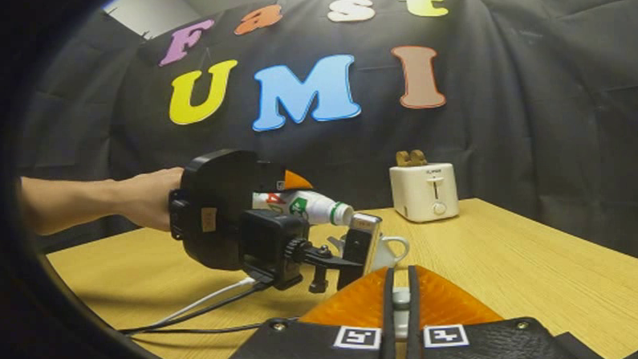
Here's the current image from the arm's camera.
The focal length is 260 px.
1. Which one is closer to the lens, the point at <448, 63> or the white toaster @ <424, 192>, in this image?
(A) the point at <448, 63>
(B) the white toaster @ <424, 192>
B
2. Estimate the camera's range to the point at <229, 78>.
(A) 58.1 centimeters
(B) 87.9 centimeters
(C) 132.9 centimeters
B
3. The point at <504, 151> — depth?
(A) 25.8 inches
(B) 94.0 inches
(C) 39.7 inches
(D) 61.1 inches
A
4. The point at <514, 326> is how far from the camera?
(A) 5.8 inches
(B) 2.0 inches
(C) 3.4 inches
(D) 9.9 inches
B
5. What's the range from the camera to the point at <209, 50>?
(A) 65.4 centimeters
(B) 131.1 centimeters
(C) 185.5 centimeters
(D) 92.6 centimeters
D
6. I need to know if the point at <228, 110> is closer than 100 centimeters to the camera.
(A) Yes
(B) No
A
